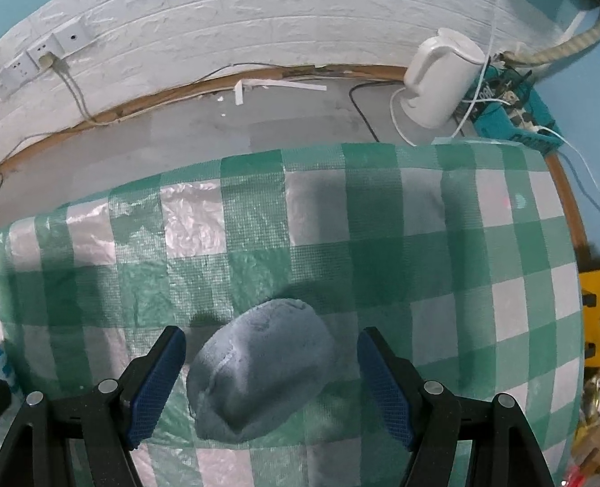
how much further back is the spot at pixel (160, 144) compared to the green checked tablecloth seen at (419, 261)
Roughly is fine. I'd say 433 mm.
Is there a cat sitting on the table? No, there is no cat on the table.
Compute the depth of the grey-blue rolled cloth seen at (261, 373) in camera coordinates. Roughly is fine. The camera is 91 mm from the grey-blue rolled cloth seen at (261, 373).
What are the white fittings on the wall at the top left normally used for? Plugging in electrical devices
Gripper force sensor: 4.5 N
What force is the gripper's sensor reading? The gripper's force sensor reads 4.5 N.
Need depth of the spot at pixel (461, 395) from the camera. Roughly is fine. Approximately 126 mm.
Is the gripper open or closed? Open
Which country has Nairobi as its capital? Kenya
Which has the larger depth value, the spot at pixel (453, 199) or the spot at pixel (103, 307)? The farther one is the spot at pixel (453, 199).
